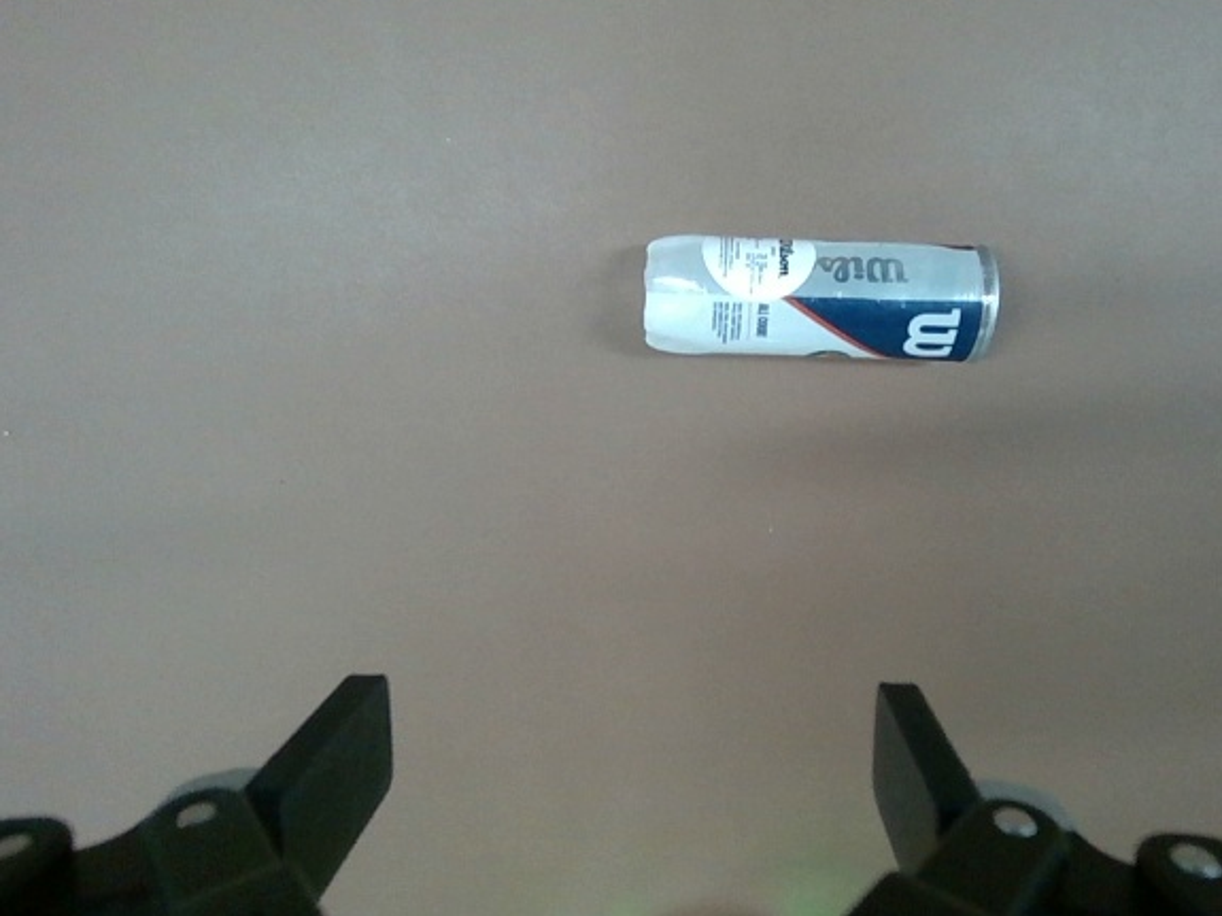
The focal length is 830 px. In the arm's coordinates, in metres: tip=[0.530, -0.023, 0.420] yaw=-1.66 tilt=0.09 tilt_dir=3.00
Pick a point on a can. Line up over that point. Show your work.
Can: at (725, 294)
Spot straight below the gripper: (675, 403)
Gap right in the picture: about 0.033 m
Gap up in the picture: about 0.077 m
Picture right, in the arm's axes = (cos(yaw), sin(yaw)) = (cos(-1.66), sin(-1.66)) = (-0.089, -0.996)
Picture up, in the arm's axes = (-sin(yaw), cos(yaw)) = (0.996, -0.089)
Move = gap right * picture right + gap up * picture up = 0.033 * (-0.089, -0.996) + 0.077 * (0.996, -0.089) = (0.074, -0.040) m
Goal = tip + move = (0.530, -0.023) + (0.074, -0.040) = (0.604, -0.063) m
Length of the move = sqrt(0.074^2 + (-0.040)^2) = 0.084 m
Lined up already (within 0.02 m)? 0.084 >= 0.02, so no
